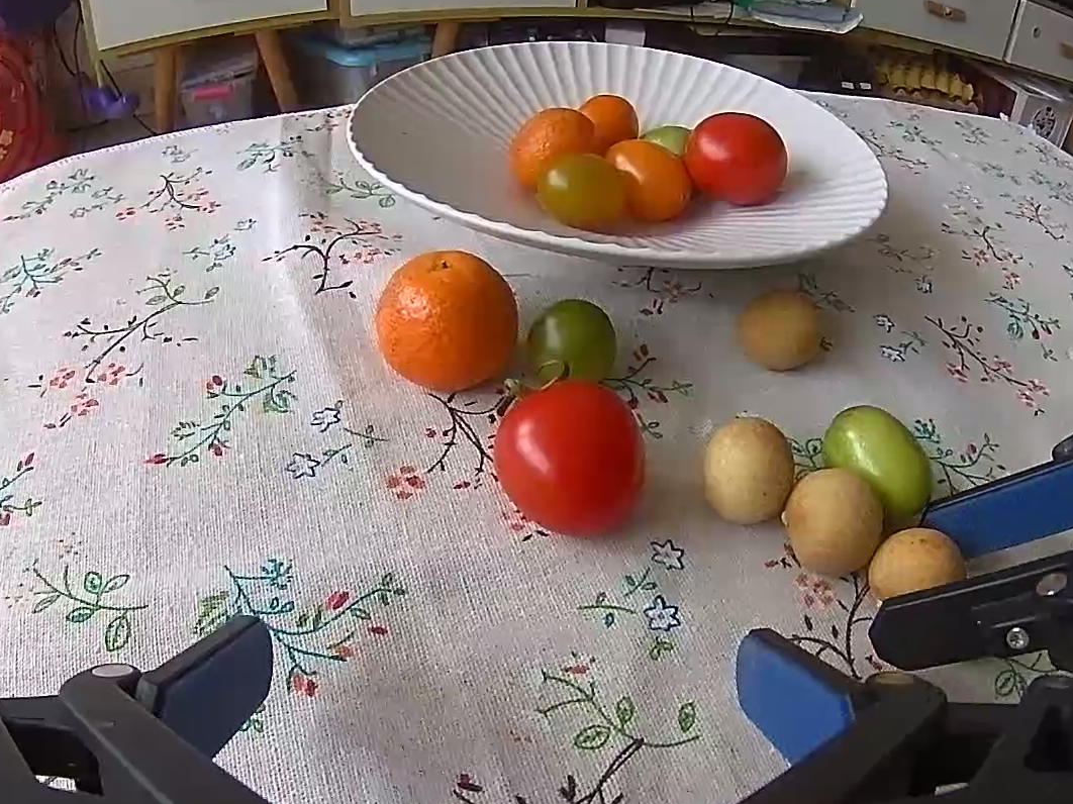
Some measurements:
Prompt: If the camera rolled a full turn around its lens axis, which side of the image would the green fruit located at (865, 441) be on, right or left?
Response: Right

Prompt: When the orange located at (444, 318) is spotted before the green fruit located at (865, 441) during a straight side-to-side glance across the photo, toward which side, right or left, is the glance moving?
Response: Right

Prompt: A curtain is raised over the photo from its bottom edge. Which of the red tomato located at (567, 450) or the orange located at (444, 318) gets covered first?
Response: The red tomato

